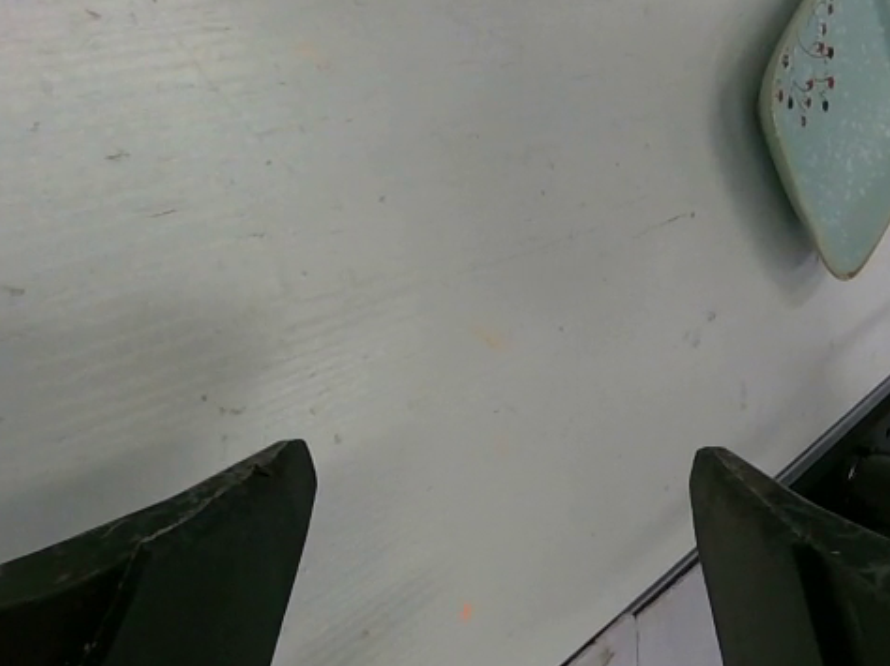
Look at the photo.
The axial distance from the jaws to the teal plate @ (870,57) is 296 millimeters.
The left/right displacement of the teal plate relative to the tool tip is 186 millimeters to the right.
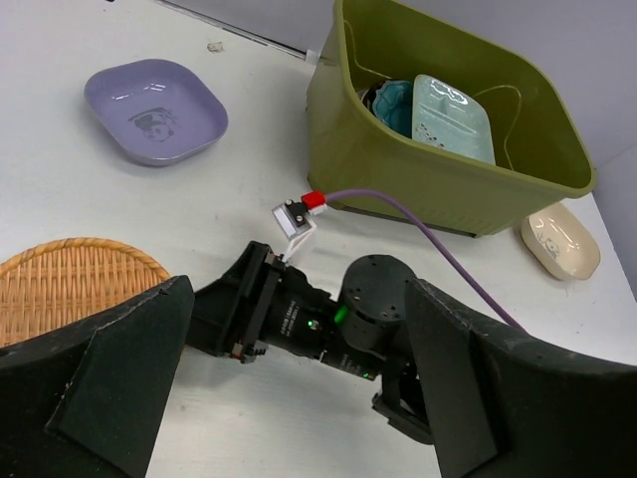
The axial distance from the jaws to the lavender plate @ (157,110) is 366 millimeters.
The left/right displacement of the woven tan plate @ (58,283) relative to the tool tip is 225 millimeters to the left.
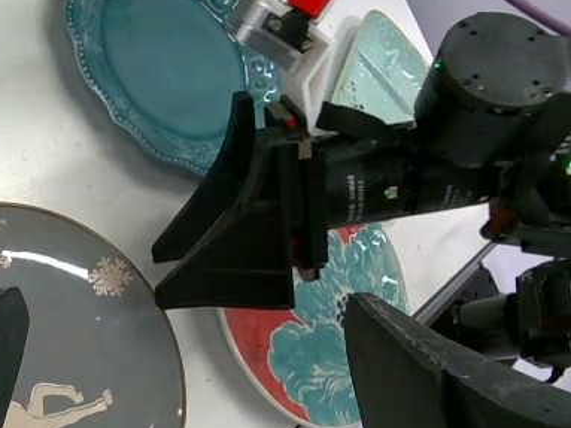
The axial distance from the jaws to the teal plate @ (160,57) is 311 millimeters.
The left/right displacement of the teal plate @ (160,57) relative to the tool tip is 30 millimeters to the left.
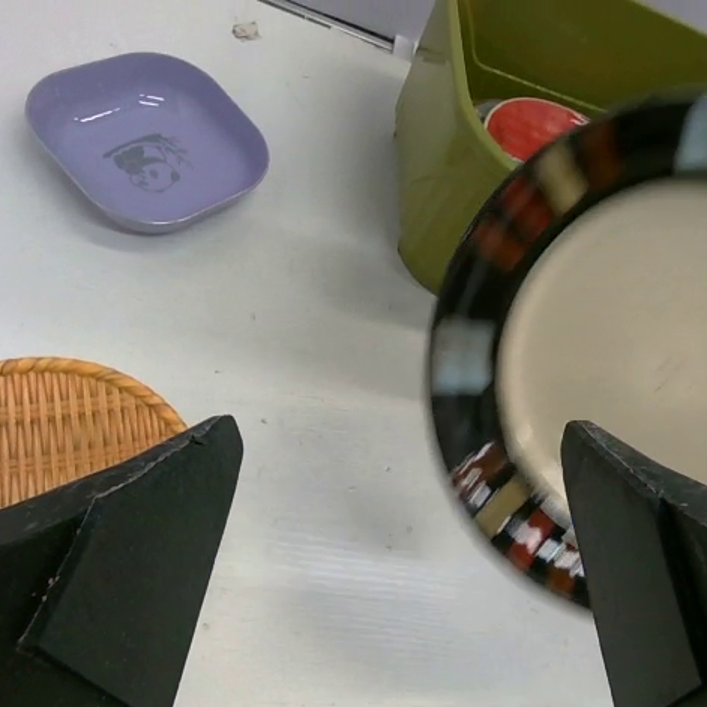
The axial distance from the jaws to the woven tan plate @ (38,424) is 104 millimeters.
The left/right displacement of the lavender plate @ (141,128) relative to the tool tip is 216 millimeters to the left.
